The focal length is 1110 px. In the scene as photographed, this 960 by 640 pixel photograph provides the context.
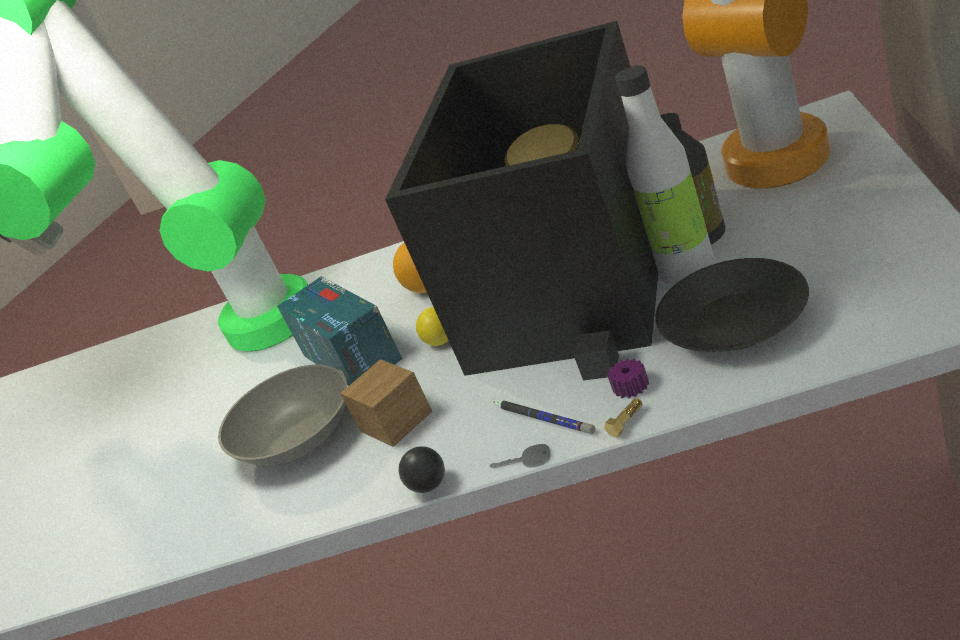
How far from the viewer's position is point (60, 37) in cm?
117.7

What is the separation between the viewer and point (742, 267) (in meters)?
1.114

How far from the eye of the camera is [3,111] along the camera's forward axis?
113.6cm

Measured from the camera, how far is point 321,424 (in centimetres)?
117.2

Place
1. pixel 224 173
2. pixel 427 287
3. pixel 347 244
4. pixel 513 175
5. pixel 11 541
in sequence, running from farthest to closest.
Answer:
pixel 347 244
pixel 224 173
pixel 11 541
pixel 427 287
pixel 513 175

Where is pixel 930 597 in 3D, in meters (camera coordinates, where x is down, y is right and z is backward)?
(0.392, 0.637, -1.569)

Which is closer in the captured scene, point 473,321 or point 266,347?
point 473,321

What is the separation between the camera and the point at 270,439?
1.182 m

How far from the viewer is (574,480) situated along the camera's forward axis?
1.012 meters

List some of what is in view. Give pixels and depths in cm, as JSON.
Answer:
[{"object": "box", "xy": [338, 329], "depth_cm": 117.4}, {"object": "cube", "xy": [595, 354], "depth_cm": 106.1}]

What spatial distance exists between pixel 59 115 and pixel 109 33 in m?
2.987

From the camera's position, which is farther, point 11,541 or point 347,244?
point 347,244

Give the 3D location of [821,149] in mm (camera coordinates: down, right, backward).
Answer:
(-190, 381, -1237)

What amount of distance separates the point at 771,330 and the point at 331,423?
439mm

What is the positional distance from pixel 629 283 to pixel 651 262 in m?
0.121

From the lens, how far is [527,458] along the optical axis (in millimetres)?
1016

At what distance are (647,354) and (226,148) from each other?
3.257 m

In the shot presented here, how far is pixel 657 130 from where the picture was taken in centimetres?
107.4
